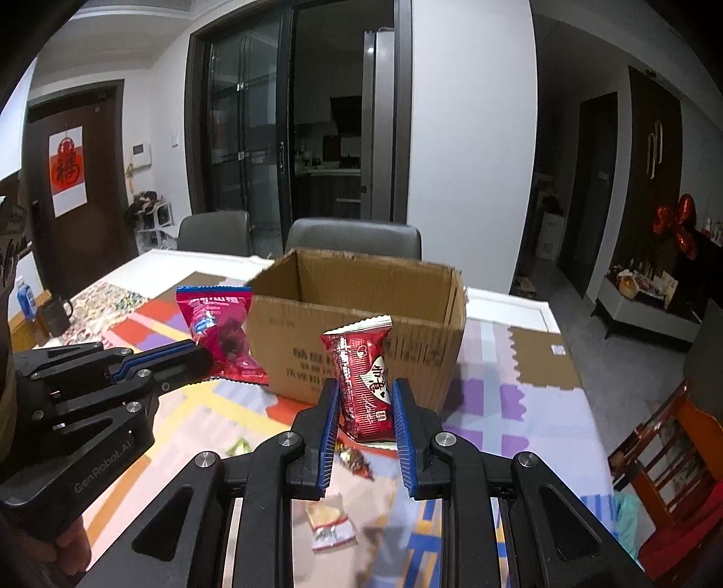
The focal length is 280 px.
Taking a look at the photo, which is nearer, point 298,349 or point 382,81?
point 298,349

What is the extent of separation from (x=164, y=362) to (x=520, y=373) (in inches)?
17.75

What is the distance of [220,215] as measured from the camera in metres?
0.90

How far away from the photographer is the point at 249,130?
1.41 meters

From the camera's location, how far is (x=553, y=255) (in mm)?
2881

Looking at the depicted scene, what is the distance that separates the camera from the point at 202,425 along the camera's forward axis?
11.73 inches

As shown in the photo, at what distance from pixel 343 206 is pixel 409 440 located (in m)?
3.65

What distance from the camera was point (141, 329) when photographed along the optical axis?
18.20 inches

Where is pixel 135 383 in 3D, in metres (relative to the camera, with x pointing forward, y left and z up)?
(0.083, 0.096, -0.030)

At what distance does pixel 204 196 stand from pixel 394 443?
224.8cm

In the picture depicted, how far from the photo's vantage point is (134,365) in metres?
0.10

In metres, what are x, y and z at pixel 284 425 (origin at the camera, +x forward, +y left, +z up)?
(0.313, 0.100, -0.141)

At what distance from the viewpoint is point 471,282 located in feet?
4.62

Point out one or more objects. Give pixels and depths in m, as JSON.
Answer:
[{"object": "dark red snack packet", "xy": [364, 385], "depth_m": 0.112}]

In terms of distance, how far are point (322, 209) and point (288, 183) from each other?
83.00 inches

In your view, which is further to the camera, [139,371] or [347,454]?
[347,454]

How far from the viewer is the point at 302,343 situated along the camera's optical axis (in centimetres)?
28.2

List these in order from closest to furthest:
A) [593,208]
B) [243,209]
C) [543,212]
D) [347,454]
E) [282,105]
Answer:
[347,454]
[282,105]
[243,209]
[593,208]
[543,212]
